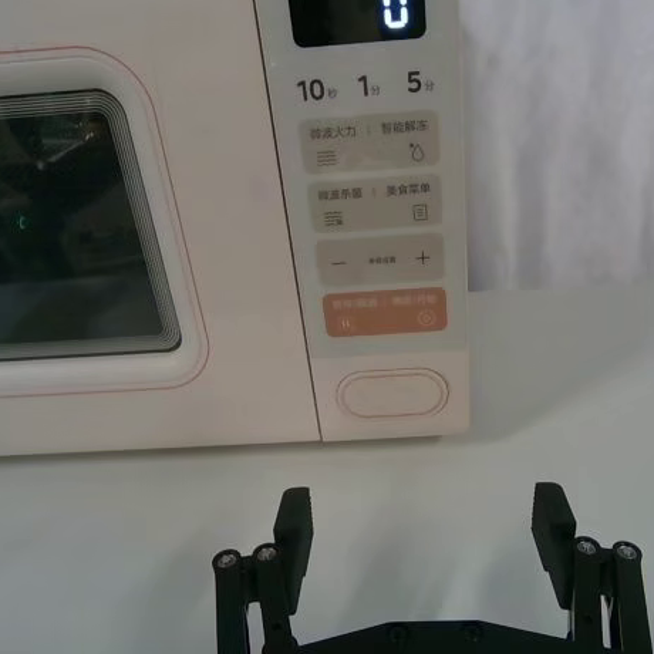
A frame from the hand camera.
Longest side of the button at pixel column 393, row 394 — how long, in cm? 5.7
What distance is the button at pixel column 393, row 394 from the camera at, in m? 0.292
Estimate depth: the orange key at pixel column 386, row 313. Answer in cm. 27.2
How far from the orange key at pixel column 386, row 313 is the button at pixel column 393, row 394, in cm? 4.7
